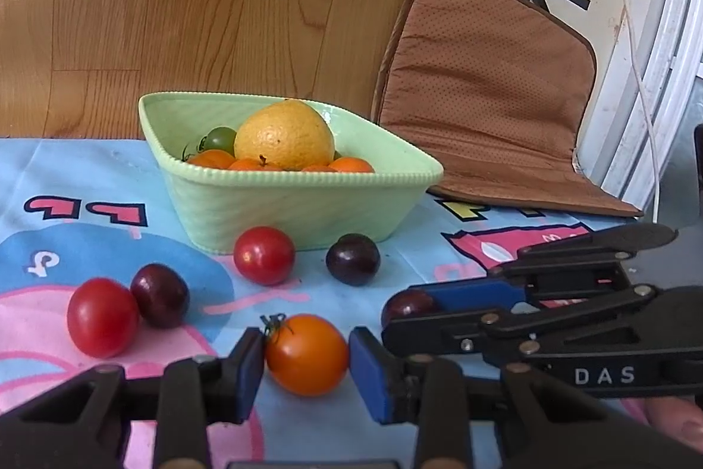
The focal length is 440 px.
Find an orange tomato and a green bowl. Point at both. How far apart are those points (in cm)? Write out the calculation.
Orange tomato: at (306, 355), depth ≈ 14.7 cm
Green bowl: at (289, 206), depth ≈ 21.3 cm
Difference across the image ≈ 5.5 cm
Depth difference = 21.3 − 14.7 = 6.6 cm
Straight-line distance = √(difference across the image² + depth difference²) = √(5.5² + 6.6²) = 8.6 cm
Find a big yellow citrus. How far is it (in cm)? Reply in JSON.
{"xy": [285, 136], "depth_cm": 26.2}
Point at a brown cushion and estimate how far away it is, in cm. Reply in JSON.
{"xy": [491, 94], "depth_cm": 48.6}
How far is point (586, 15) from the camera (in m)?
0.49
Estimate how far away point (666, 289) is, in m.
0.12
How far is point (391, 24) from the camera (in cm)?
42.2
